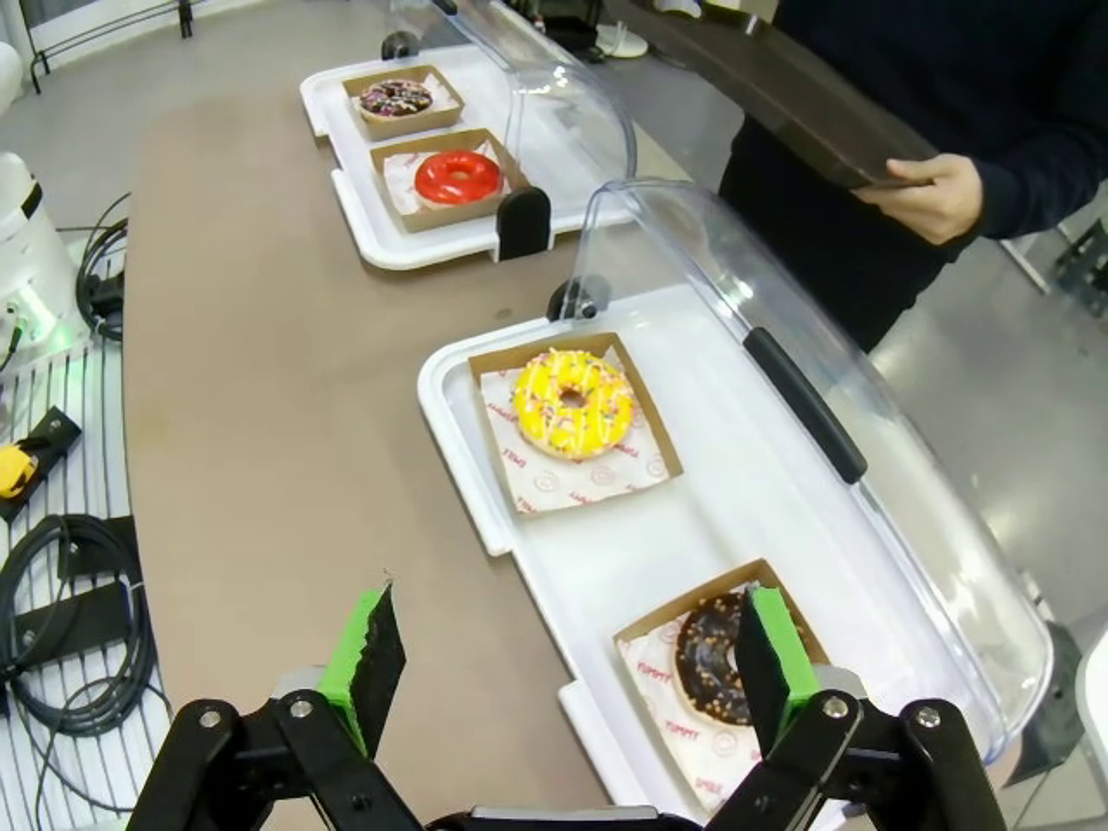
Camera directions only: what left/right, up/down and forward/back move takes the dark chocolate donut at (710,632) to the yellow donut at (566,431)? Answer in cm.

9.2 centimetres to the left; 13.0 centimetres up; 8.1 centimetres forward

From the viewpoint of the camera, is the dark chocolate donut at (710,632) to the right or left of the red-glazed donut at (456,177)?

right

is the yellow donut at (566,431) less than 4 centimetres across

no

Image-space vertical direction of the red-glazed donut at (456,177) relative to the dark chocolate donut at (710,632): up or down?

up

